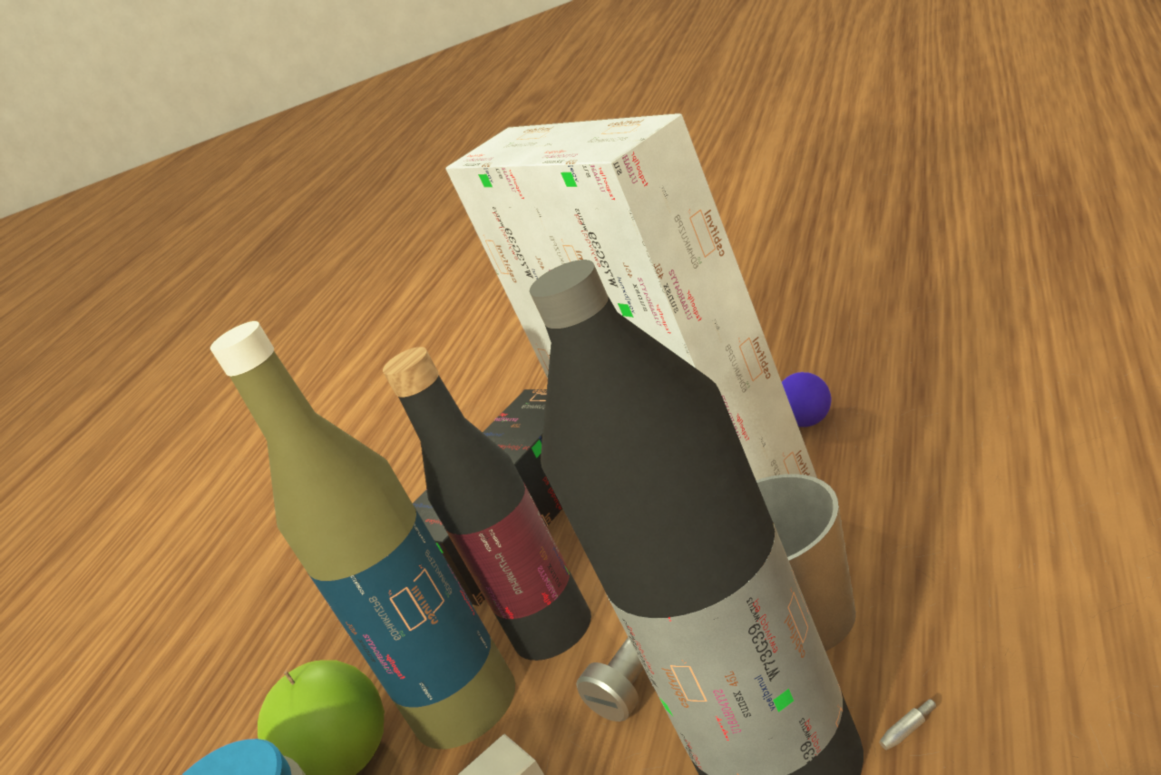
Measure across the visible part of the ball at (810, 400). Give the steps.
True size ≈ 4.1 cm
Edges: (800, 372), (819, 422)
Size in pixels = √((819 - 800)² + (422 - 372)²) = 53 px
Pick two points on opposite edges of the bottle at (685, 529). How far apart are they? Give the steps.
True size ≈ 8.4 cm
Edges: (593, 567), (763, 498)
Size in pixels = √((763 - 593)² + (567 - 498)²) = 183 px
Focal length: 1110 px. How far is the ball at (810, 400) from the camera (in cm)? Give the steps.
Distance = focal length · true size / size in pixels = 1110 · 4.1 / 53 = 85.9 cm
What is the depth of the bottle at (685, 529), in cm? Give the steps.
Distance = focal length · true size / size in pixels = 1110 · 8.4 / 183 = 51.0 cm
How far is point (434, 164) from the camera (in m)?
2.111
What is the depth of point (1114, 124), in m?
1.105
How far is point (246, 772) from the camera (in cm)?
62.3
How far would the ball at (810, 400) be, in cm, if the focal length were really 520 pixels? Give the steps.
Distance = focal length · true size / size in pixels = 520 · 4.1 / 53 = 40.2 cm
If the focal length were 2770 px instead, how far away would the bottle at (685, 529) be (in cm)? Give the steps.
Distance = focal length · true size / size in pixels = 2770 · 8.4 / 183 = 127.1 cm
